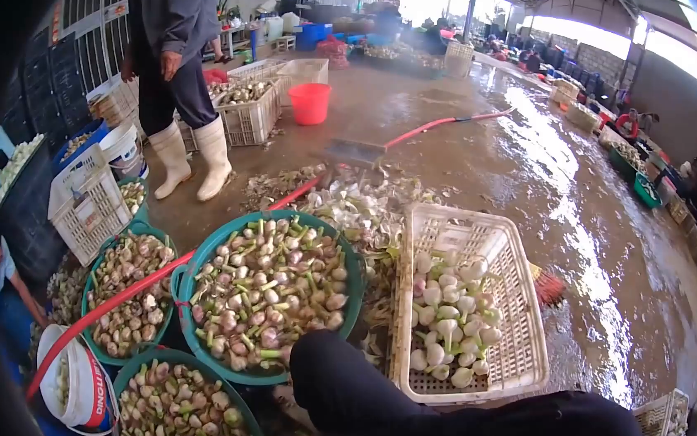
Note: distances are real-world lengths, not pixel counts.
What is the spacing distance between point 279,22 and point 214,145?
11.733ft

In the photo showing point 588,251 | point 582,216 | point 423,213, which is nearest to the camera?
point 423,213

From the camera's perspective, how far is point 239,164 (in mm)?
1351

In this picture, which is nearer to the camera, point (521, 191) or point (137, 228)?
point (137, 228)

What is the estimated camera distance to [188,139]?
53.24 inches

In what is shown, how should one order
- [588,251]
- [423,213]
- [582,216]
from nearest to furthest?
[423,213] < [588,251] < [582,216]

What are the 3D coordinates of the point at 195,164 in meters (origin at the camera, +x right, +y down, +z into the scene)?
(-0.955, -0.335, 1.360)

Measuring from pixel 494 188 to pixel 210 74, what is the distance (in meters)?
2.202

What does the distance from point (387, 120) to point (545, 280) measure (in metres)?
1.406

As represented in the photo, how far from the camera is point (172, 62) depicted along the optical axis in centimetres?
56.2

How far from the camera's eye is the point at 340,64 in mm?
2373

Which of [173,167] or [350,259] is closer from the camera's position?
[350,259]

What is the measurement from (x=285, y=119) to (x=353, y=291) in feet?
4.652

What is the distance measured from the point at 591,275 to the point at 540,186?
71.6 cm

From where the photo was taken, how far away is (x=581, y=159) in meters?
1.804

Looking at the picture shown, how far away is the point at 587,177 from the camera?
1.576m

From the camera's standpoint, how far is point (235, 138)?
138.4 centimetres

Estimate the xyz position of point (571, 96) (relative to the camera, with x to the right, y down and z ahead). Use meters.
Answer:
(4.251, -2.471, 3.083)

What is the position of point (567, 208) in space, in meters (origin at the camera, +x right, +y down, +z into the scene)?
(1.396, -0.076, 1.194)

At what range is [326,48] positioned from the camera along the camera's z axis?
2300 mm

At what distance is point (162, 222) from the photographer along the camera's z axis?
1003 millimetres

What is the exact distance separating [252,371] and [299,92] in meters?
1.491

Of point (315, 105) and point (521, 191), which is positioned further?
point (315, 105)
